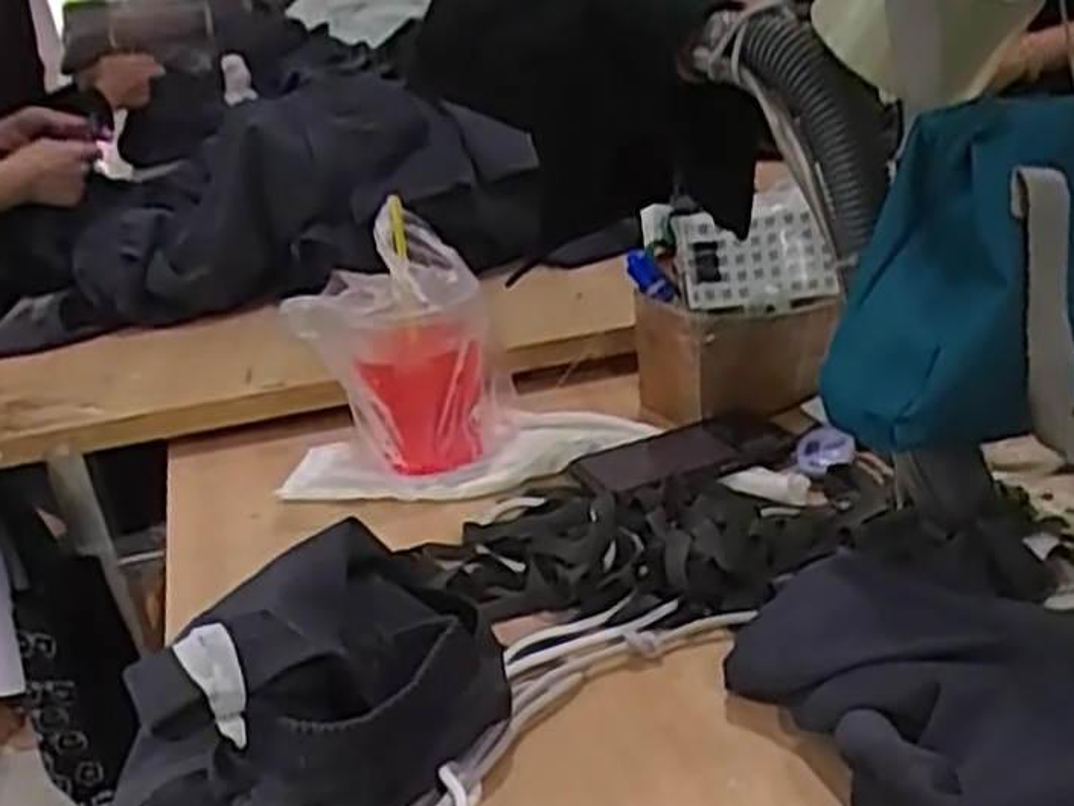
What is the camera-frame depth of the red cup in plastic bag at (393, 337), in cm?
90.6
